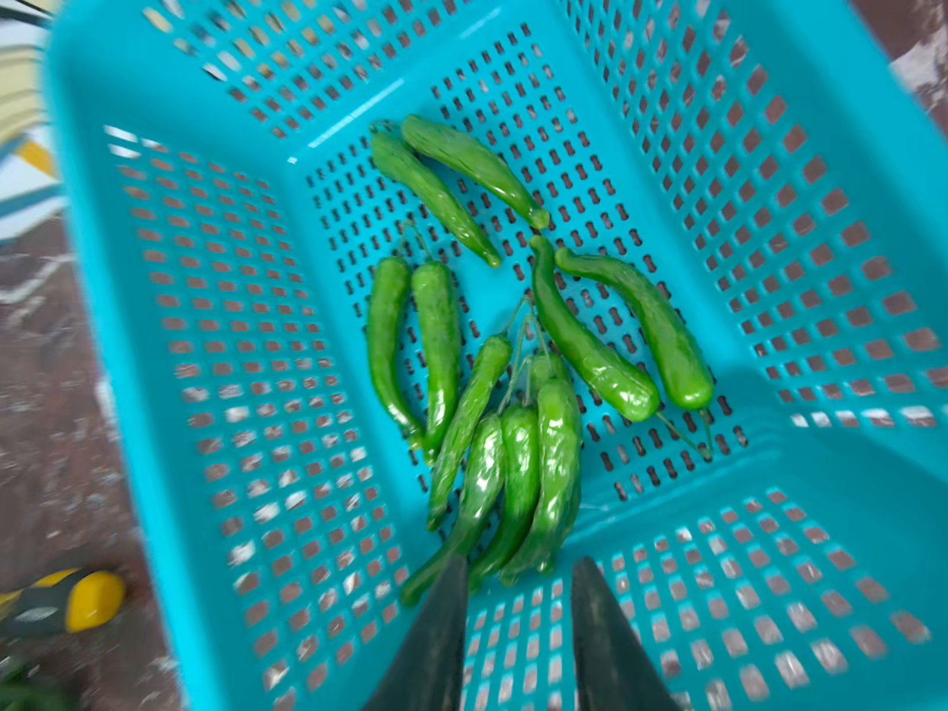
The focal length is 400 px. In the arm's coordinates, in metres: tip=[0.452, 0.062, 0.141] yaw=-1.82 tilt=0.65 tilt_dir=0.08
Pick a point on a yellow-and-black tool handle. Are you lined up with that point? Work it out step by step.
Yellow-and-black tool handle: pixel (73, 601)
Going straight down, the gripper lands at: (564, 501)
Offset right in the image ≈ -0.323 m
Offset up in the image ≈ -0.077 m
Image right, in the arm's axes = (cos(yaw), sin(yaw)) = (cos(-1.82), sin(-1.82)) = (-0.247, -0.969)
Image up, in the arm's axes = (-sin(yaw), cos(yaw)) = (0.969, -0.247)
Move = offset right × image right + offset up × image up = -0.323 × (-0.247, -0.969) + (-0.077) × (0.969, -0.247) = (0.005, 0.332) m
Target = tip + move = (0.452, 0.062) + (0.005, 0.332) = (0.457, 0.394) m
Distance to move = √(0.005² + 0.332²) = 0.332 m
Lined up (within 0.02 m)? 0.332 ≥ 0.02, so no
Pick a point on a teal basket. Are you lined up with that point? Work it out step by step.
Teal basket: pixel (867, 564)
Going straight down, the gripper lands at: (564, 501)
Offset right in the image ≈ 0.098 m
Offset up in the image ≈ -0.007 m
Image right, in the arm's axes = (cos(yaw), sin(yaw)) = (cos(-1.82), sin(-1.82)) = (-0.247, -0.969)
Image up, in the arm's axes = (-sin(yaw), cos(yaw)) = (0.969, -0.247)
Move = offset right × image right + offset up × image up = 0.098 × (-0.247, -0.969) + (-0.007) × (0.969, -0.247) = (-0.031, -0.093) m
Target = tip + move = (0.452, 0.062) + (-0.031, -0.093) = (0.421, -0.031) m
Distance to move = √((-0.031)² + (-0.093)²) = 0.098 m
Lined up (within 0.02 m)? 0.098 ≥ 0.02, so no
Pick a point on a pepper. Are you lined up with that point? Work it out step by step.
Pepper: pixel (445, 144)
Going straight down, the gripper lands at: (564, 501)
Offset right in the image ≈ -0.061 m
Offset up in the image ≈ 0.168 m
Image right, in the arm's axes = (cos(yaw), sin(yaw)) = (cos(-1.82), sin(-1.82)) = (-0.247, -0.969)
Image up, in the arm's axes = (-sin(yaw), cos(yaw)) = (0.969, -0.247)
Move = offset right × image right + offset up × image up = -0.061 × (-0.247, -0.969) + 0.168 × (0.969, -0.247) = (0.178, 0.018) m
Target = tip + move = (0.452, 0.062) + (0.178, 0.018) = (0.630, 0.080) m
Distance to move = √(0.178² + 0.018²) = 0.179 m
Lined up (within 0.02 m)? 0.179 ≥ 0.02, so no
